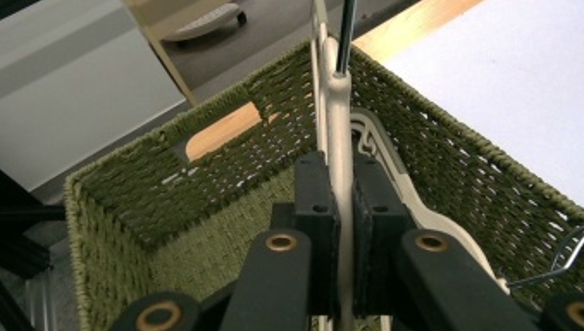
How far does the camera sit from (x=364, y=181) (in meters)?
0.091

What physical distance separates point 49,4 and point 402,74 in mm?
1135

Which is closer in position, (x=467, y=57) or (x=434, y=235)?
(x=434, y=235)

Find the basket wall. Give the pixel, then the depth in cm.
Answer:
(138, 188), 33.3 cm

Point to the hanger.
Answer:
(336, 119)

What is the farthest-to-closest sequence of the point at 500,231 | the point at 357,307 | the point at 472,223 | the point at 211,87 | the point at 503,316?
1. the point at 211,87
2. the point at 472,223
3. the point at 500,231
4. the point at 357,307
5. the point at 503,316

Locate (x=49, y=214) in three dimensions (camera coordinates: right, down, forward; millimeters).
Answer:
(-746, 151, 1152)

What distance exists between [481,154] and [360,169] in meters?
0.154

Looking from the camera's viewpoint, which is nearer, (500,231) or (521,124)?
(500,231)

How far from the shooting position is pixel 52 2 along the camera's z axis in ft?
3.618

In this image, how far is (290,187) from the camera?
15.02 inches

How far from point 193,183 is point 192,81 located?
1.430 meters

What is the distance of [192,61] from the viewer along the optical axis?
180.0 centimetres

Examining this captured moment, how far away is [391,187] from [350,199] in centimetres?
1.0

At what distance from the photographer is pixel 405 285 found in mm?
73

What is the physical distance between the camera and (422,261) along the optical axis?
6.6 cm

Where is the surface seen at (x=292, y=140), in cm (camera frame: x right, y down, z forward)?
(0.0, -2.6, 39.1)

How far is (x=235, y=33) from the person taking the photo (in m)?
1.847

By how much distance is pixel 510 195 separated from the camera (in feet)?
0.706
